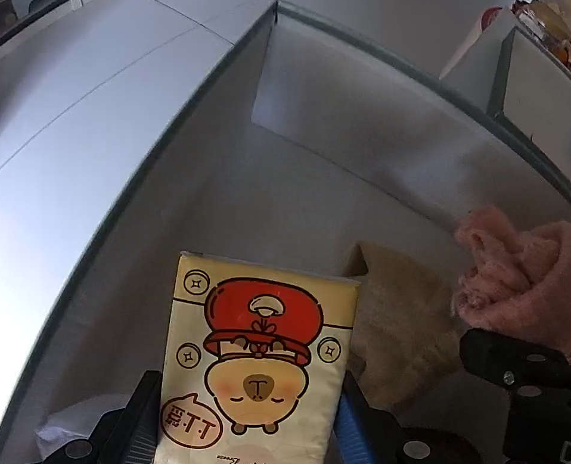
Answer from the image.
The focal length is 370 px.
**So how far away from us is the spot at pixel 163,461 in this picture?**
About 83 millimeters.

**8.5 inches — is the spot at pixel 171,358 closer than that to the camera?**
Yes.

